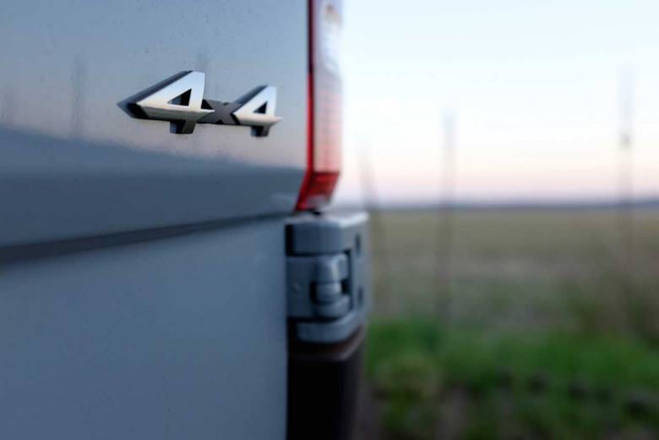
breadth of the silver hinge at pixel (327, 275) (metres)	0.071
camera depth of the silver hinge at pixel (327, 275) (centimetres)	105.0
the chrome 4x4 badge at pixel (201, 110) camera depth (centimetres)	85.6
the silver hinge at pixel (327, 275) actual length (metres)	0.111
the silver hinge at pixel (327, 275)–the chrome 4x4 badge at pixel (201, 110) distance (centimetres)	24.7
